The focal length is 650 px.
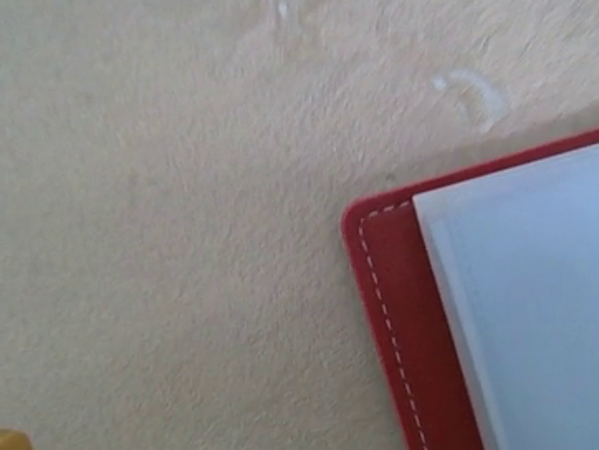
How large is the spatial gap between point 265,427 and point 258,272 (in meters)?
0.030

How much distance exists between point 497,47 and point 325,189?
0.141ft

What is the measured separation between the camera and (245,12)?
0.126m

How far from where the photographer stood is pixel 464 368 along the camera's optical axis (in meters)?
0.119

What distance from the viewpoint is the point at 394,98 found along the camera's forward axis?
0.402 feet

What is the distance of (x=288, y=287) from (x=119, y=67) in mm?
54

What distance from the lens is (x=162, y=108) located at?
127 mm

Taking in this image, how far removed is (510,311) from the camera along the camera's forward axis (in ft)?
0.385

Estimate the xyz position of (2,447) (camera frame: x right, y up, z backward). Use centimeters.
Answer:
(-4.1, -3.1, -9.2)

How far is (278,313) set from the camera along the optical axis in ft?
0.407

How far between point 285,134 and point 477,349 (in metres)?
0.054

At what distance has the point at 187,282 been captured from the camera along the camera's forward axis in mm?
126

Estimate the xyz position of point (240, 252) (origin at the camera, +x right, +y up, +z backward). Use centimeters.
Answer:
(-1.1, -0.5, -12.5)

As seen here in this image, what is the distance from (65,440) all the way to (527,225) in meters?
0.097

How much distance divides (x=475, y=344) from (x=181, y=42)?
81 mm

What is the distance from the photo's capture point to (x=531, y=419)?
11.7 centimetres

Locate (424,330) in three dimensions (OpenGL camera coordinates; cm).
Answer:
(2.3, -2.0, -12.0)

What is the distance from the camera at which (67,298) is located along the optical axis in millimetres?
128
